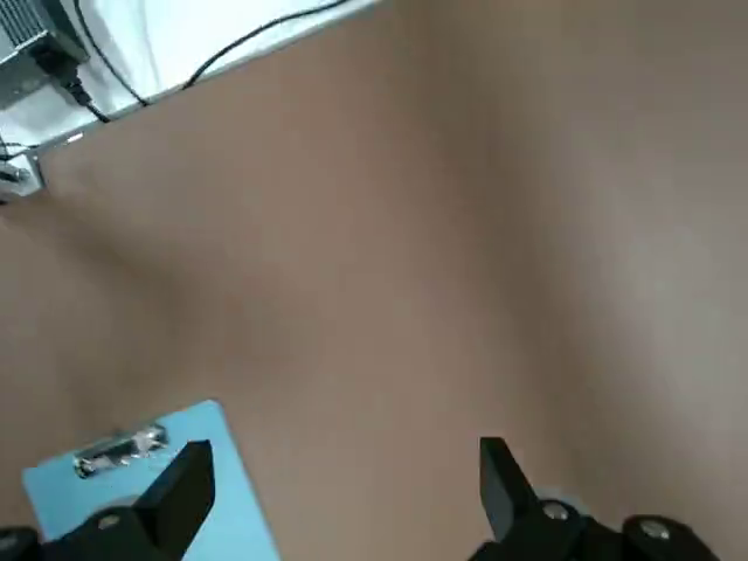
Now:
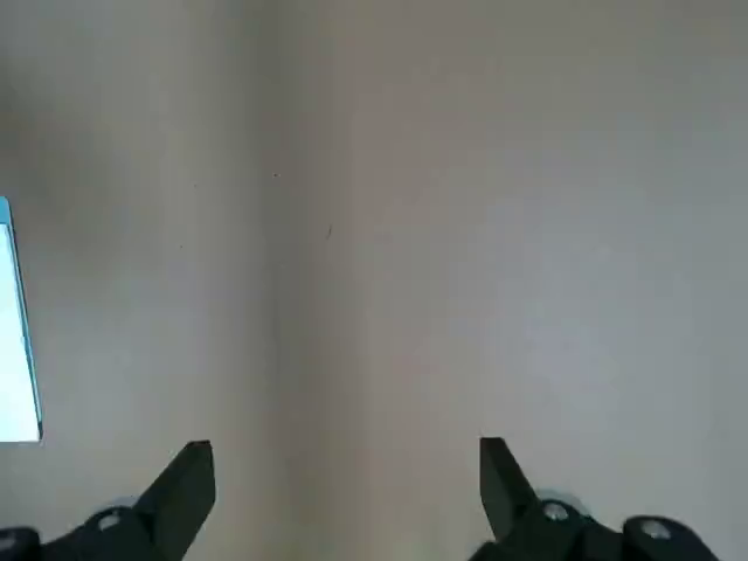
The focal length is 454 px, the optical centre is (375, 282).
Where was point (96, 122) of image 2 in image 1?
[291, 279]
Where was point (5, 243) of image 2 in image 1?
[225, 457]
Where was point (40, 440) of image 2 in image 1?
out of view
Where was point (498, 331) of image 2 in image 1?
out of view
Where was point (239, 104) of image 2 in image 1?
[447, 203]
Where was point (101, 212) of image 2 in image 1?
[323, 382]
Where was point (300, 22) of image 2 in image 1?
[488, 90]
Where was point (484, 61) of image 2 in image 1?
[712, 54]
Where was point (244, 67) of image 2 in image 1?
[441, 160]
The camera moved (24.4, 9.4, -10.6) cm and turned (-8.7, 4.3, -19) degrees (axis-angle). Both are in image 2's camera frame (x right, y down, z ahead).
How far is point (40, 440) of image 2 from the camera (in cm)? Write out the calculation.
In image 1: out of view, so can't triangulate
Depth by eye ≈ 61.8 cm
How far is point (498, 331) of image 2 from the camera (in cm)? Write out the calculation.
In image 1: out of view, so can't triangulate
Depth by eye ≈ 61.8 cm
